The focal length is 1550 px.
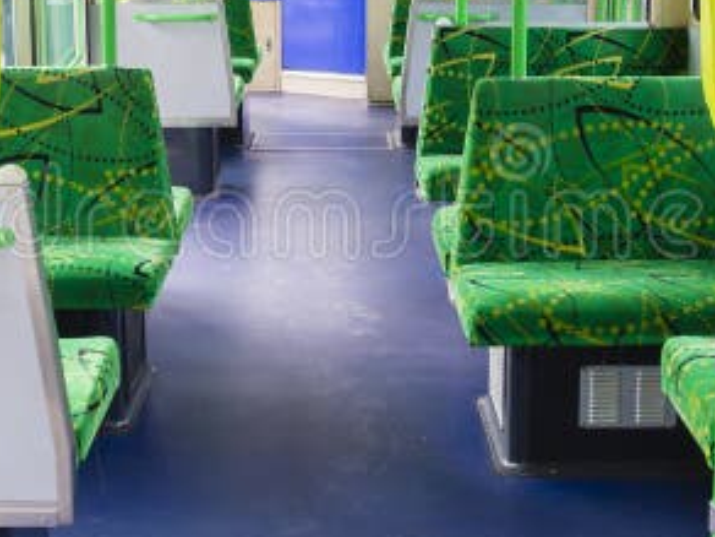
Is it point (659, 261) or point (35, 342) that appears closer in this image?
point (35, 342)

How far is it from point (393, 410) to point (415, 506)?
2.51 ft

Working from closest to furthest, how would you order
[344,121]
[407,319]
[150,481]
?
[150,481] → [407,319] → [344,121]

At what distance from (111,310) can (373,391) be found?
0.92 meters

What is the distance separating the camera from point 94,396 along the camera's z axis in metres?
3.22

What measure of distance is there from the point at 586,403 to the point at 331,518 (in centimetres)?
78

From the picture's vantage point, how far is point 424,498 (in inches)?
159

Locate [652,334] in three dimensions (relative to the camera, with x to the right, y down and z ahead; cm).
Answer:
(74, 16, 389)

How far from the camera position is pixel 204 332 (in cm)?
558

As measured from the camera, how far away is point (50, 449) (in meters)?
2.82

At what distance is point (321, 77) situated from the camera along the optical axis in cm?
1283

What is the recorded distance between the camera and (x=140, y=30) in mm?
7357

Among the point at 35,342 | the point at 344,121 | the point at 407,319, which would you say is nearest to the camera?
the point at 35,342

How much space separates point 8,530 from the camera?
3014 mm

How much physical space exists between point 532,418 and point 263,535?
2.78ft

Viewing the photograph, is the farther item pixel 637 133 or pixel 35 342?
pixel 637 133

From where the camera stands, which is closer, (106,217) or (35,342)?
(35,342)

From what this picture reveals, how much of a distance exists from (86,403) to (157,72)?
441cm

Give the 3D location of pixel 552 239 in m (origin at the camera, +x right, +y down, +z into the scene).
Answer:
(0.54, -0.08, 4.30)

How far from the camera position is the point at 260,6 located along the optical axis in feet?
40.6

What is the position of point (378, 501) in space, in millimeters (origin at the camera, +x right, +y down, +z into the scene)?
(54, 596, 4032)

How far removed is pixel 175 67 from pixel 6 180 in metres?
4.75

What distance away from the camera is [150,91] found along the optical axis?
4.54m
